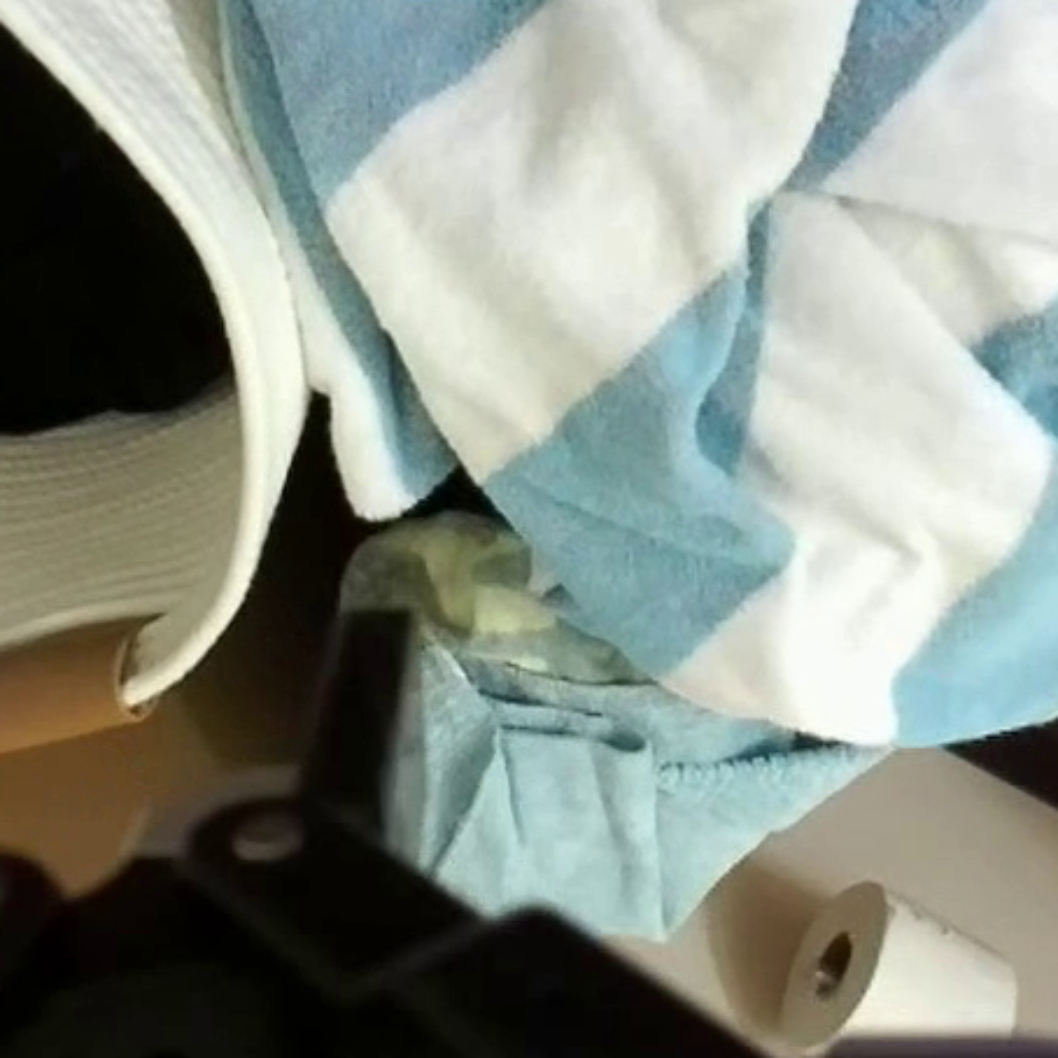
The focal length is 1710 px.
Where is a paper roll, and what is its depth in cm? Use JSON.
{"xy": [900, 975], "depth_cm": 106.4}
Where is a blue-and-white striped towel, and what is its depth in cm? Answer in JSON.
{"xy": [786, 43], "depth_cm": 48.5}
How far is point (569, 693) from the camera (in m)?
0.694
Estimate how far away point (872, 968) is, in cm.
106.5
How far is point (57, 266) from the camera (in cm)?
70.6
